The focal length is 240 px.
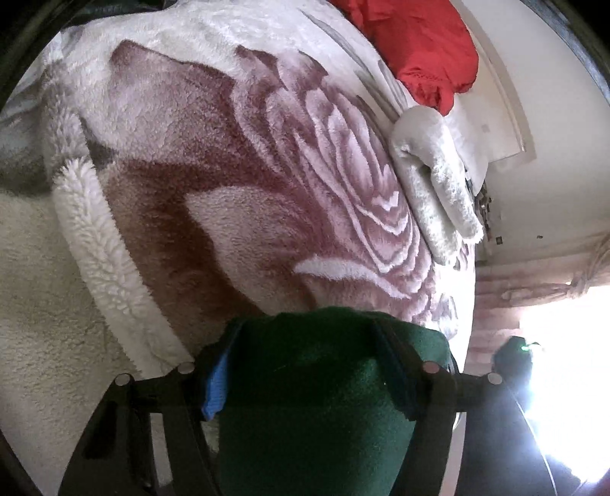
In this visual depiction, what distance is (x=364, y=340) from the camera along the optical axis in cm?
10.9

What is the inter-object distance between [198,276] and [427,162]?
1.106 feet

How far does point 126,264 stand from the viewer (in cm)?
9.2

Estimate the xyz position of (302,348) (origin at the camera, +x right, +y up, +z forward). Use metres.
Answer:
(-0.002, -0.043, 0.106)

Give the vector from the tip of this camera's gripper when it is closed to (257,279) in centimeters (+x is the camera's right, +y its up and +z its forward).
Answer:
(-3.2, 2.0, 2.1)

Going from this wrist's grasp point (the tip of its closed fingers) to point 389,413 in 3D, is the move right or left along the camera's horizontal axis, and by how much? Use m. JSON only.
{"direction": "right", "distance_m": 0.040}

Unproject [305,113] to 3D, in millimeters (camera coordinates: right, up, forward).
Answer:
(-1, 147, 206)

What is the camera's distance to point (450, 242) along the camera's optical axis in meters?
0.391

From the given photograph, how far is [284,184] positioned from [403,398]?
0.533ft

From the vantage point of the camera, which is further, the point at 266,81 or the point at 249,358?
the point at 266,81

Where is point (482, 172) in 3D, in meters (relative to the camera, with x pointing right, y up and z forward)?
(0.938, 0.453, 0.923)

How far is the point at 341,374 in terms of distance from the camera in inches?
3.83

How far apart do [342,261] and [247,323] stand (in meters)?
0.121

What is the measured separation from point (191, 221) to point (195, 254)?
0.020m

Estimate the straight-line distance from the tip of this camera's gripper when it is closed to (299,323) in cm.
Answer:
1.5

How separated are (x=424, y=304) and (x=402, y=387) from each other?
0.319 m

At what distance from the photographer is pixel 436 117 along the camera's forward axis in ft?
1.156

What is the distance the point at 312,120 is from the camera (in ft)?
0.697

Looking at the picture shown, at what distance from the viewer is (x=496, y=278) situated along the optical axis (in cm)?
115.0

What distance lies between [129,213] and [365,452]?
169 mm

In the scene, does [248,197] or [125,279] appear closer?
[125,279]

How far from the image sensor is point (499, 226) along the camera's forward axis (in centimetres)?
123.6

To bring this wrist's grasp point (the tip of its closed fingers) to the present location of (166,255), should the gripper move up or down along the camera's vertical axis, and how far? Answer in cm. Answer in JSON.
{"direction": "up", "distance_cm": 3.6}

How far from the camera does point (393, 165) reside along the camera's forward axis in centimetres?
33.4

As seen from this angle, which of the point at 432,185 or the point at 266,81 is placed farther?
the point at 432,185

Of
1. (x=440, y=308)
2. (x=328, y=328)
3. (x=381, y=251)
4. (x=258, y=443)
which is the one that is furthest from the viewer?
(x=440, y=308)

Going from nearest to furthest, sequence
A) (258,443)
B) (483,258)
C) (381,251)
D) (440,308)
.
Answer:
(258,443) < (381,251) < (440,308) < (483,258)
